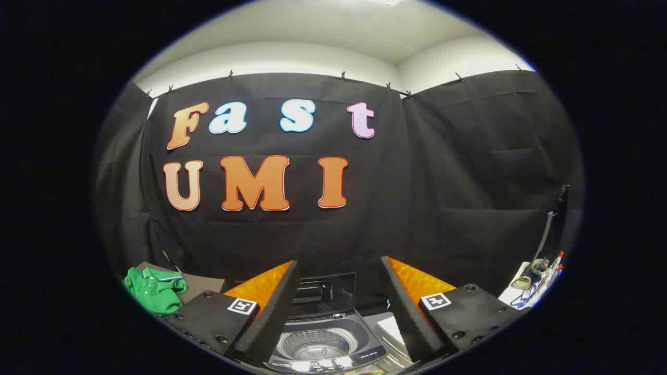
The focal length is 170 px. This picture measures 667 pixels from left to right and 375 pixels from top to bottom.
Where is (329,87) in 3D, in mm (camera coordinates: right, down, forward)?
(-56, -848, 964)

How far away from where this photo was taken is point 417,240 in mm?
1013

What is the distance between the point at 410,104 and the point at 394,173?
65.0 centimetres

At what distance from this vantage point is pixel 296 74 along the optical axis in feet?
2.947

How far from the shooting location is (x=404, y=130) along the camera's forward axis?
1.097 meters

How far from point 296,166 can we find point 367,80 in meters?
1.105

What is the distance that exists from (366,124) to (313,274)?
113.4cm

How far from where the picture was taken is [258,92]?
0.829 m

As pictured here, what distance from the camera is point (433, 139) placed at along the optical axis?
92.1 centimetres

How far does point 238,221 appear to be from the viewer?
2.654 feet

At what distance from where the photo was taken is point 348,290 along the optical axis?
470mm

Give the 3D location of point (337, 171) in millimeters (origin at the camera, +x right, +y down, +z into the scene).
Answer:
(1, -153, 966)

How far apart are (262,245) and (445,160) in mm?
1206

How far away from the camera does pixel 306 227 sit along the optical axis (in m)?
0.910

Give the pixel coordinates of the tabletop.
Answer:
(200, 284)

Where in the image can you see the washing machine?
(323, 341)

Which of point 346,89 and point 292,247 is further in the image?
point 346,89

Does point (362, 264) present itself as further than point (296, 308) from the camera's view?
Yes

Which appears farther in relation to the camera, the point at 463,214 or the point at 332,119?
the point at 332,119

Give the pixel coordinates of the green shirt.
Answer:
(155,289)
